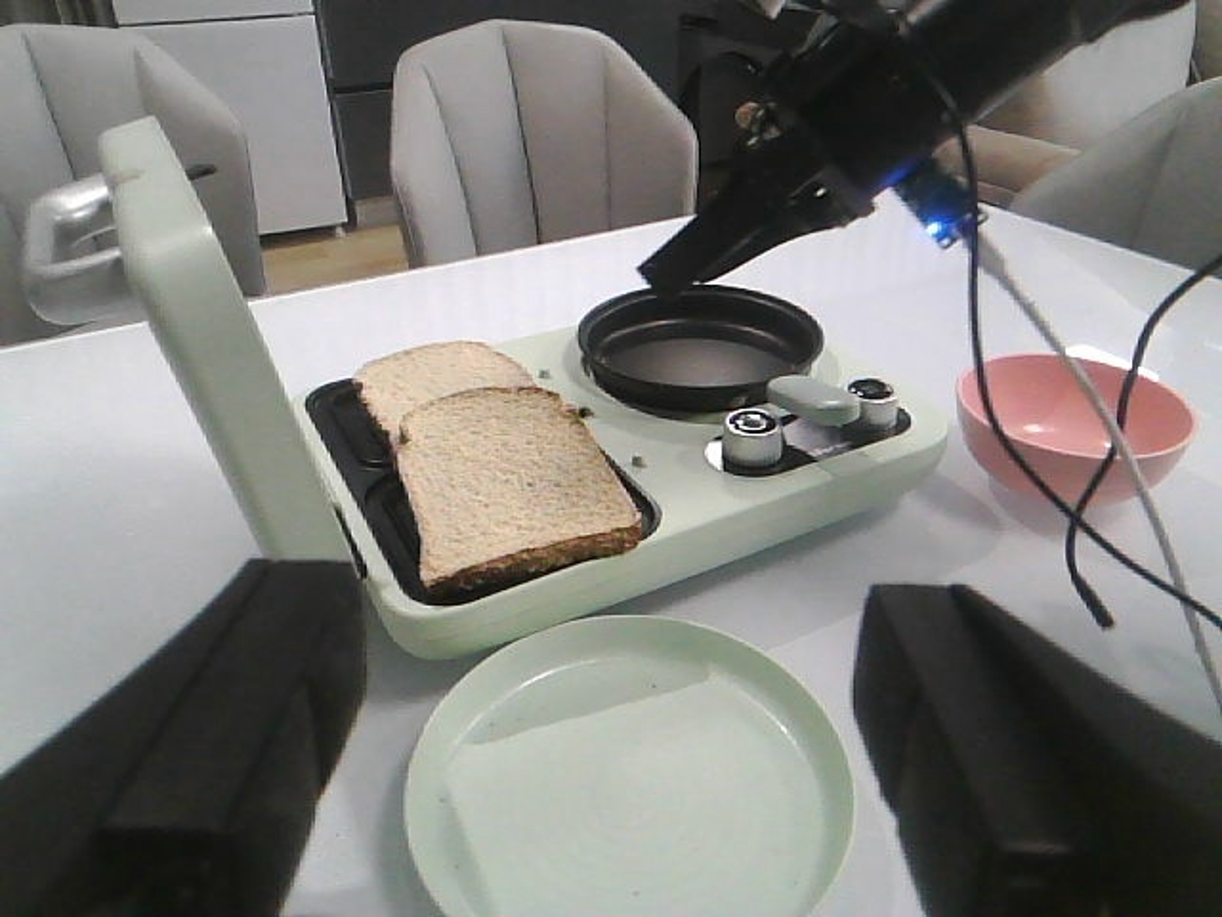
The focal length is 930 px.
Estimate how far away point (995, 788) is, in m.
0.08
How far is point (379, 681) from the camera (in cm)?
46.2
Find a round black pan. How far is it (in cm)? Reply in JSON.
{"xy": [701, 348], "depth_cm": 66.0}
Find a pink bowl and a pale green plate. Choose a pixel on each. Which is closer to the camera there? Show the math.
Pink bowl: pixel (1054, 428), depth ≈ 62.6 cm
Pale green plate: pixel (621, 765), depth ≈ 41.1 cm
Comparison: 41.1 < 62.6
Answer: pale green plate
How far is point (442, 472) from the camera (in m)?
0.48
